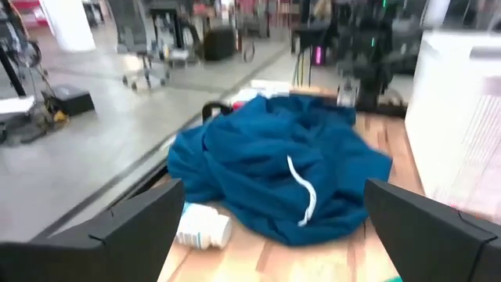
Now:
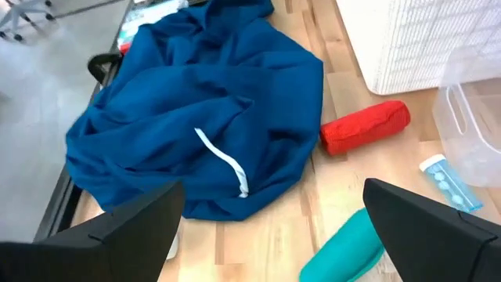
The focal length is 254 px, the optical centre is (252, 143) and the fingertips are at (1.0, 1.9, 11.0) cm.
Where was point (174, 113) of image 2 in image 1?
[276, 141]
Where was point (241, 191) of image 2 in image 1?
[304, 216]
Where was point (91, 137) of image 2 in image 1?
[211, 131]
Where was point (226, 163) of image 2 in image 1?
[303, 188]
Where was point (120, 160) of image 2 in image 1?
[220, 154]
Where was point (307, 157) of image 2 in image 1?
[361, 220]
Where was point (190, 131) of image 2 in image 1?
[284, 155]
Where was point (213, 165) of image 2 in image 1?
[289, 189]
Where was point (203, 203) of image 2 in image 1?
[263, 217]
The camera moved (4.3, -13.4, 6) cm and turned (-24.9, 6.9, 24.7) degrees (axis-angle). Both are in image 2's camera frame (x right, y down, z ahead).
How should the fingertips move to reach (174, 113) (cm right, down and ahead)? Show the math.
Match in image 1: (276, 141)
Lens distortion: small
With the camera's turn undone = (276, 141) rotated by (24.9, -6.9, -24.7) degrees = (218, 22)
Parallax in y = 22 − 113 = -91 px
Pixels from centre = 22 − 143 = -121 px
Depth = (focal length × move down − pixels from centre × move ahead) / parallax = (254 × (-13.4) − (-121) × 6) / (-91) = (-3403.6 − (-726)) / (-91) = -2677.6 / (-91) = 29.4 cm
Right of the camera = (x − centre x) × depth / focal length = (174 − 252) × 29.4 / 254 = -9.0 cm
Down from the camera = (y − centre y) × depth / focal length = (113 − 143) × 29.4 / 254 = -3.5 cm
From the fingertips = (right, down, depth) − fingertips = (-9.0, -3.5, 29.4) − (1.0, 1.9, 11.0) = (-10.0, -5.4, 18.4) cm
Between the fingers? no
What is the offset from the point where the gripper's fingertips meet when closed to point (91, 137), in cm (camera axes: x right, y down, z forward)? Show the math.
Match in image 1: (211, 131)
Lens distortion: small
With the camera's turn undone = (211, 131) rotated by (24.9, -6.9, -24.7) degrees = (146, 41)
Parallax in y = 41 − 137 = -96 px
Pixels from centre = 41 − 143 = -102 px
Depth = (focal length × move down − pixels from centre × move ahead) / parallax = (254 × (-13.4) − (-102) × 6) / (-96) = (-3403.6 − (-612)) / (-96) = -2791.6 / (-96) = 29.1 cm
Right of the camera ≈ -18.6 cm
Down from the camera ≈ -0.7 cm
From the fingertips = (right, down, depth) − fingertips = (-18.6, -0.7, 29.1) − (1.0, 1.9, 11.0) = (-19.6, -2.6, 18.1) cm
Between the fingers? no
